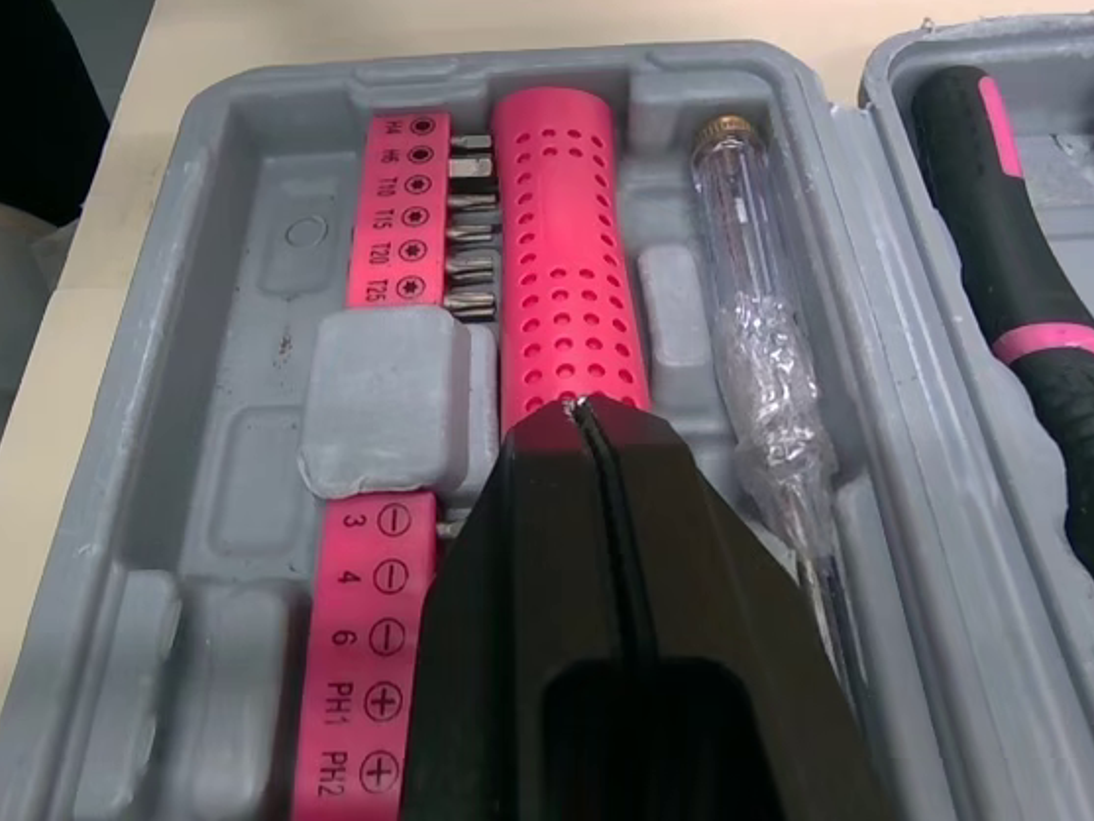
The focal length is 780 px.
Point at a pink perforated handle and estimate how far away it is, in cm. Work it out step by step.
Pixel: (570, 252)
Endpoints: (503, 262), (620, 246)
Size in pixels = sqrt((620 - 503)^2 + (262 - 246)^2) = 118 px
True size ≈ 1.9 cm
Distance = focal length * true size / size in pixels = 780 * 1.9 / 118 = 12.6 cm
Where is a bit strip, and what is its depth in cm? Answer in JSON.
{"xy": [389, 272], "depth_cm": 12.9}
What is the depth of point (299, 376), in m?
0.134
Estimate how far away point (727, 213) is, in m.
0.135
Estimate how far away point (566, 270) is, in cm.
12.3
